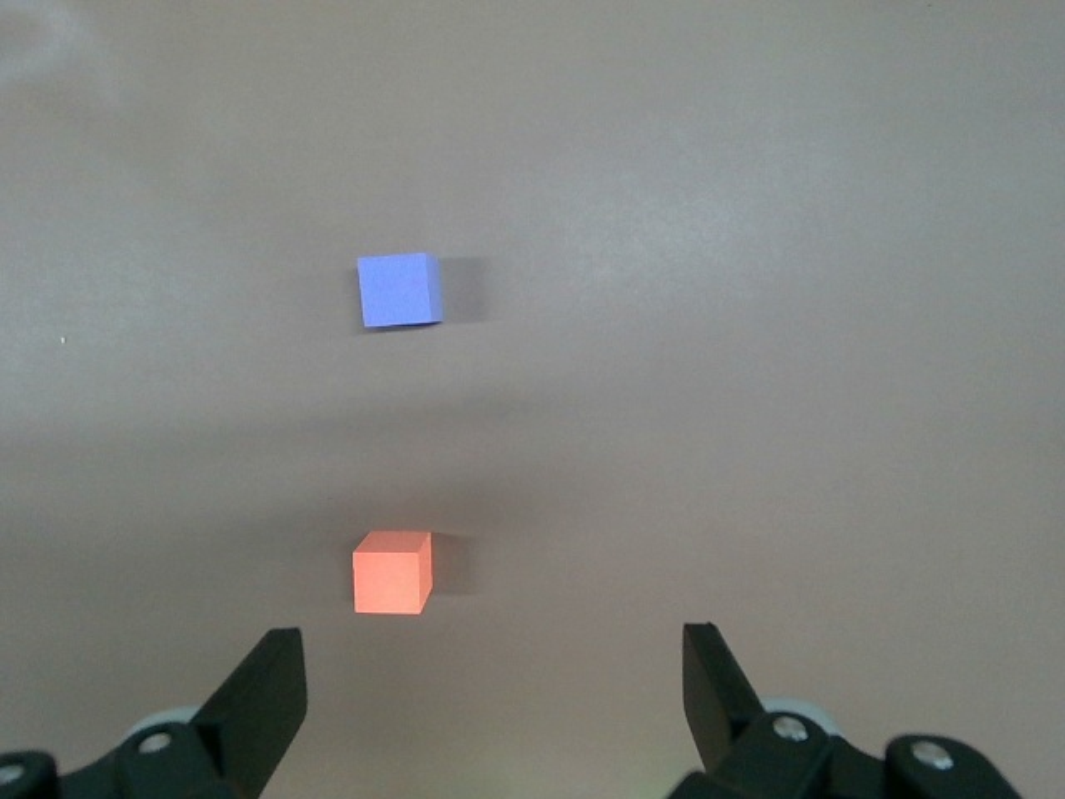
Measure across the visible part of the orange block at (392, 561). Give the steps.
Real size ≈ 7.8 cm
Edge pixels: (392, 531), (392, 613)
Apparent size = 613 - 531 = 82 px
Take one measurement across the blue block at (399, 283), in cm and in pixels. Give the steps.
Real size ≈ 5.8 cm
Edge pixels: (397, 256), (402, 324)
Apparent size = √((402 - 397)² + (324 - 256)²) = 68 px
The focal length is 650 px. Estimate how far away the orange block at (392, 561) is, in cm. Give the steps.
Distance = focal length · real size / apparent size = 650 · 7.8 / 82 = 61.8 cm
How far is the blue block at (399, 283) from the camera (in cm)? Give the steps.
Distance = focal length · real size / apparent size = 650 · 5.8 / 68 = 55.4 cm
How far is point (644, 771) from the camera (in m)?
0.684
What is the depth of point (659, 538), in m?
0.642
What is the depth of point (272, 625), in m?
0.675
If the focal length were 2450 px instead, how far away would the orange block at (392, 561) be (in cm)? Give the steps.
Distance = focal length · real size / apparent size = 2450 · 7.8 / 82 = 233.0 cm
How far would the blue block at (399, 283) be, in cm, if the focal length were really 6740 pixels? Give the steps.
Distance = focal length · real size / apparent size = 6740 · 5.8 / 68 = 574.9 cm
